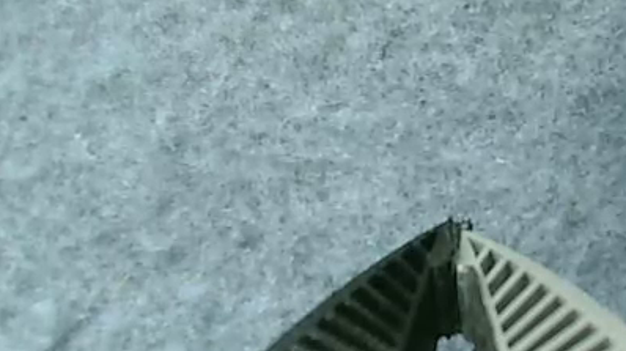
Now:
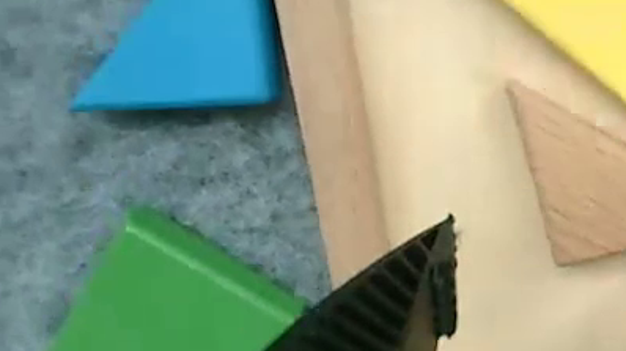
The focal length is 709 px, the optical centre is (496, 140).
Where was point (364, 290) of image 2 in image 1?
on the gripper
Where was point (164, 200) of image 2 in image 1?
out of view
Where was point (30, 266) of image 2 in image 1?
out of view
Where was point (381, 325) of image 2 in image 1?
on the gripper
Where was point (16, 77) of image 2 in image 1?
out of view
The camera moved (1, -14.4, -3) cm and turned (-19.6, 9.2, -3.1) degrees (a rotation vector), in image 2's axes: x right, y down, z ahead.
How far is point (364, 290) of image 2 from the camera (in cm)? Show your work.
Match in image 1: it moves with the camera, so can't triangulate
Depth by eye ~ 10.4 cm
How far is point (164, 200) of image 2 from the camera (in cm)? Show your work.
Match in image 1: out of view, so can't triangulate
Depth by eye ~ 13.2 cm
